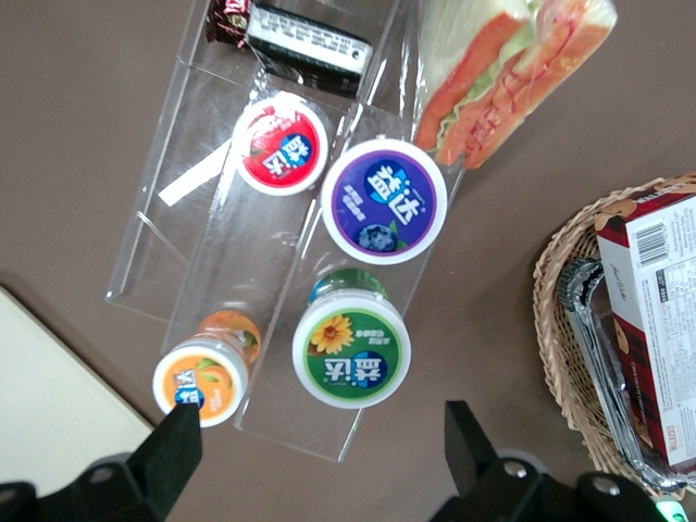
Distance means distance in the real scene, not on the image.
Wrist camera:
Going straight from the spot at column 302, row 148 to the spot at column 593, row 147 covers 31.4 cm.
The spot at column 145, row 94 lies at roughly 38.6 cm from the camera.
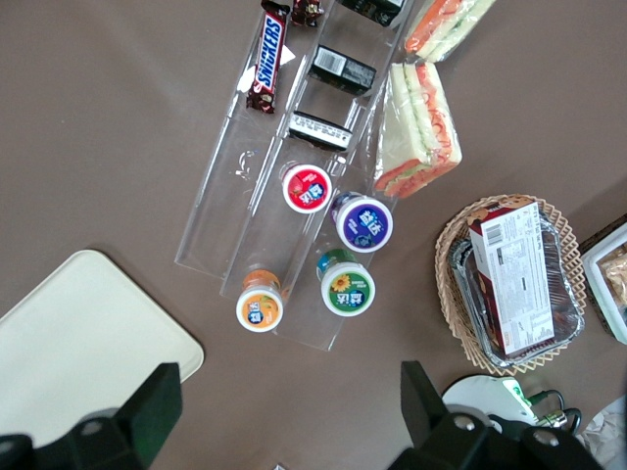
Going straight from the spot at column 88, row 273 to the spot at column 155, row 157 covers 21.2 cm.
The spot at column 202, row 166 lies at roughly 56.6 cm from the camera.
